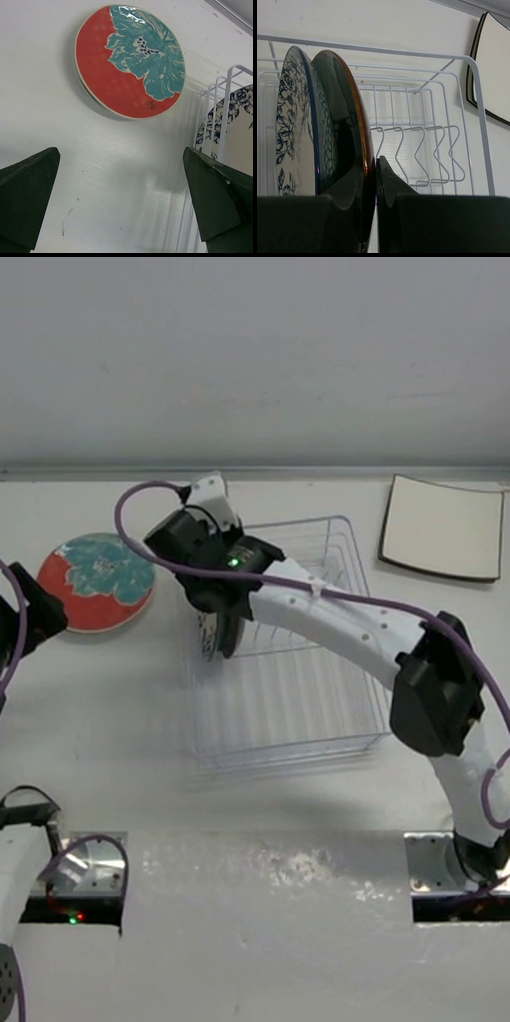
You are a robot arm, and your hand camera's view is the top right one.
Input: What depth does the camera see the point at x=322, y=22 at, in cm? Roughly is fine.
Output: Approximately 34 cm.
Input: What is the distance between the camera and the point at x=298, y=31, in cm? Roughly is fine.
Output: Approximately 33 cm.
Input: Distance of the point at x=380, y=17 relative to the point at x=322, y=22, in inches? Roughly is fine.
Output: Approximately 4 in.
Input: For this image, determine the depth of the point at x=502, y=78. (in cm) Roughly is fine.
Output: Approximately 46 cm.
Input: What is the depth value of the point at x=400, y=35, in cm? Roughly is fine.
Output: Approximately 40 cm.
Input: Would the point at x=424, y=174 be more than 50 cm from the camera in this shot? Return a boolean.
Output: False
